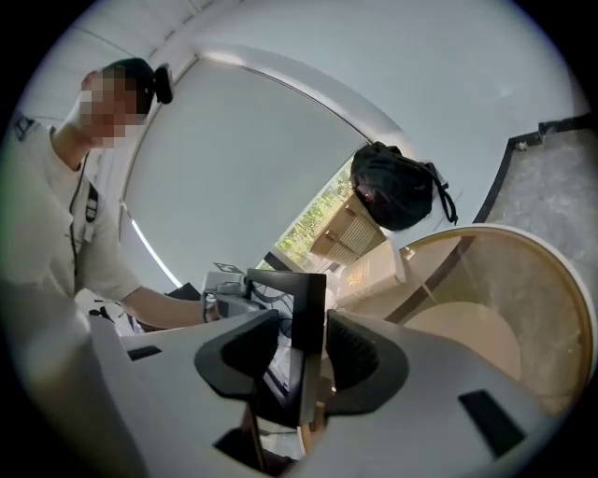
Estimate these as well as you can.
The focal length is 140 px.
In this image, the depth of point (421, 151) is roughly 45 centimeters.
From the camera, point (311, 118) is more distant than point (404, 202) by 24 centimeters.
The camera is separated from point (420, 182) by 41 centimeters.
